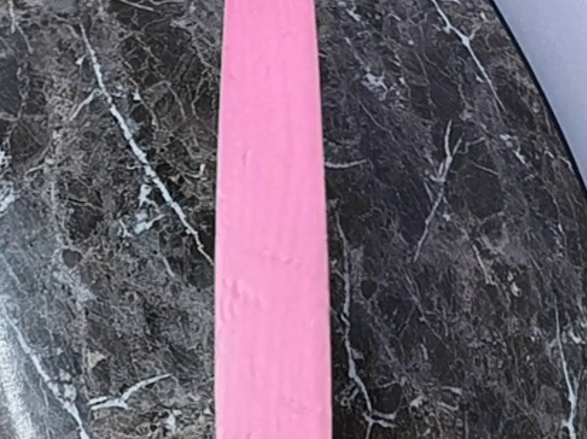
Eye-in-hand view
How much distance separates the camera from the surface at (415,30), in centimetres?
53.9 centimetres
How far into the scene is the surface at (284,51), counting from the camera, in centimetres?
9.7 centimetres
From the camera, how far is the surface at (560,137), in centimetres?
57.4 centimetres
Depth estimate for the surface at (64,142), please. (in centimetres)
39.6 centimetres
What's the depth of the surface at (503,354) in this frame, in centimetres?
44.9 centimetres
Which one's further back, the surface at (157,408) or the surface at (523,419)?
The surface at (523,419)
